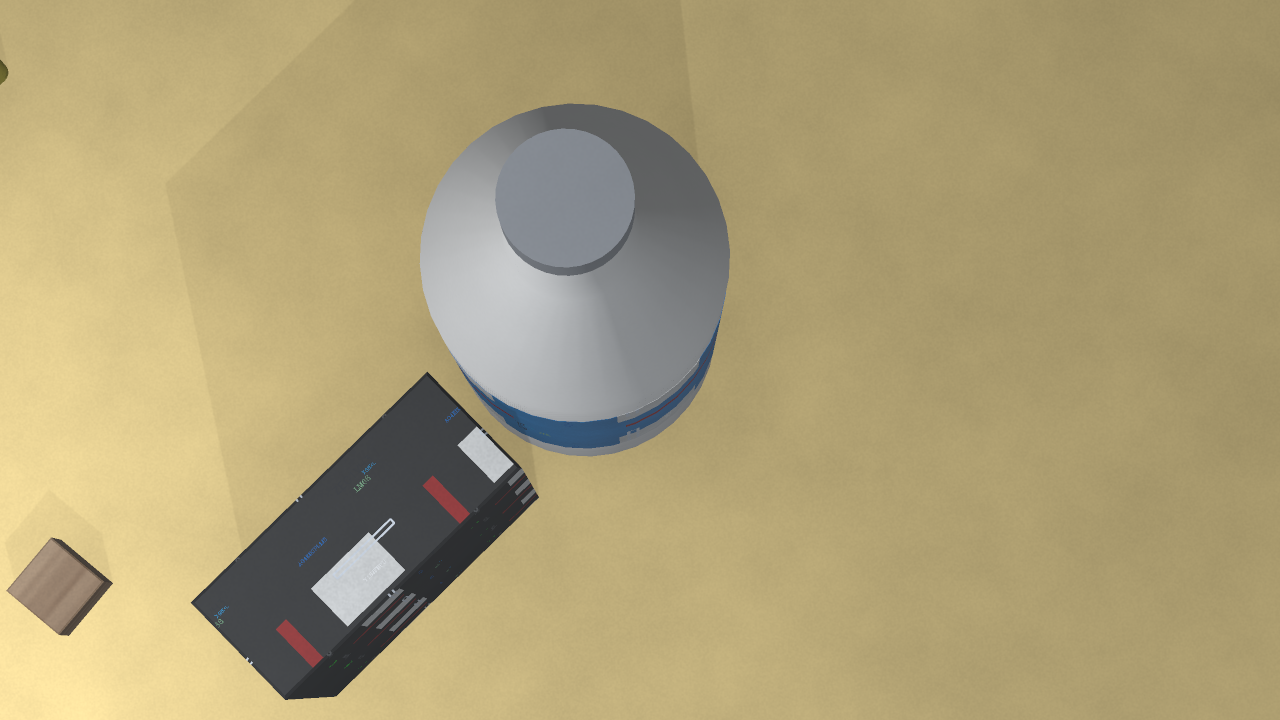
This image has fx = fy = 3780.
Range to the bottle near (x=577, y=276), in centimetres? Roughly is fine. Roughly 83 cm.
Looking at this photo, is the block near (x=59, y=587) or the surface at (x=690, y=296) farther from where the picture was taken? The block near (x=59, y=587).
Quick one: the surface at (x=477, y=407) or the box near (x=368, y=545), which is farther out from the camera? The surface at (x=477, y=407).
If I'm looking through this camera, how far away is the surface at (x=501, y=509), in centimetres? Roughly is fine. Roughly 101 cm.
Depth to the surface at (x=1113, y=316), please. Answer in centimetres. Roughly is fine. Roughly 111 cm.
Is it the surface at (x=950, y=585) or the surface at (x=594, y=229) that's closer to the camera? The surface at (x=594, y=229).
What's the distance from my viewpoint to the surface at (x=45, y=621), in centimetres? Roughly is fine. Roughly 108 cm.
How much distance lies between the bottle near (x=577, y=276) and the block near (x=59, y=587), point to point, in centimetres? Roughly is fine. Roughly 30 cm.
